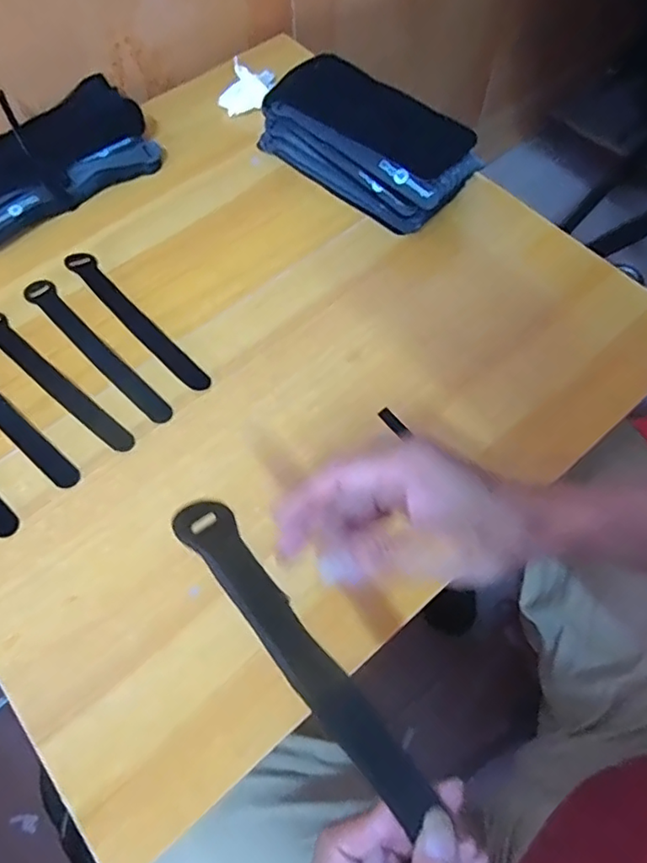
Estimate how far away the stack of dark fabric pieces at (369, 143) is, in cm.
54.9
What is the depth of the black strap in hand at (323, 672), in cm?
26.9
